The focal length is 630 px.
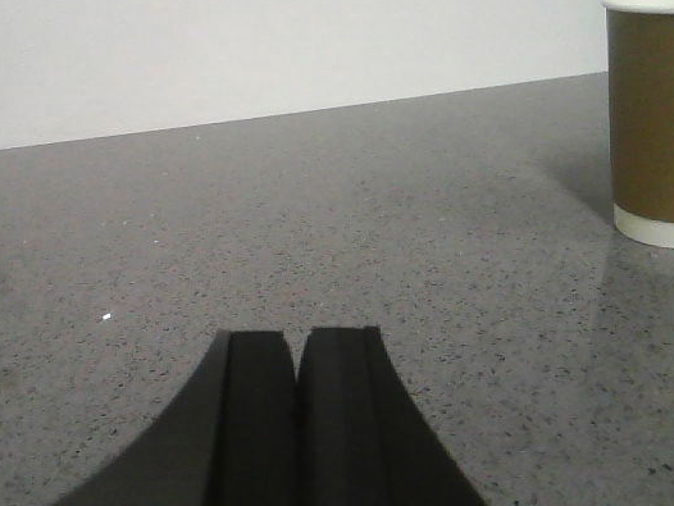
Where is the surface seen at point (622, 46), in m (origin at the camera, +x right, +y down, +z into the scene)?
(0.146, -0.106, 0.332)

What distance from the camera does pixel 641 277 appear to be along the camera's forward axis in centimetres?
33.9

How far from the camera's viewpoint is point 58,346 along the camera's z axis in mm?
327

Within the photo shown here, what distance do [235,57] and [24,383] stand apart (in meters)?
0.464

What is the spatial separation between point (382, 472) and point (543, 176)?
0.423m

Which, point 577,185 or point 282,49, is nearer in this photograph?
point 577,185

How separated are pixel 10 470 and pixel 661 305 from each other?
0.295 metres

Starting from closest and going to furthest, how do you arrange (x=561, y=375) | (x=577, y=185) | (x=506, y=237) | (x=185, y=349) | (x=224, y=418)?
(x=224, y=418)
(x=561, y=375)
(x=185, y=349)
(x=506, y=237)
(x=577, y=185)

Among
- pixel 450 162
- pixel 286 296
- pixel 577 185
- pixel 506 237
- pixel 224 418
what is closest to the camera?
pixel 224 418

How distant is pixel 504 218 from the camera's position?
41.4 centimetres

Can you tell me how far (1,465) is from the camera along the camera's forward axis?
25.5 cm

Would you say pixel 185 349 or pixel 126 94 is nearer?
pixel 185 349

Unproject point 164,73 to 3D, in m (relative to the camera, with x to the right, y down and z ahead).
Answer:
(-0.188, -0.196, 0.674)

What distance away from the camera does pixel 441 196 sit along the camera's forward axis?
45.5 cm

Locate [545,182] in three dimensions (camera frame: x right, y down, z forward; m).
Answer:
(0.147, -0.050, 0.459)

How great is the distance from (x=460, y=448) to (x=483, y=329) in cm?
7.9

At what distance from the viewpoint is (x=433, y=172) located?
0.498m

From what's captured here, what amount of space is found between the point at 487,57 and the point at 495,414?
1.723 feet

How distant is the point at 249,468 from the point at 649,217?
1.111 feet

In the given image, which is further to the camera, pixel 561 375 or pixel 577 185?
pixel 577 185

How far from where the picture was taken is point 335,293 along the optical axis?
0.351 metres

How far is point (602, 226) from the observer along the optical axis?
392mm

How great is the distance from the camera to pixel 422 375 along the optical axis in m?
0.282
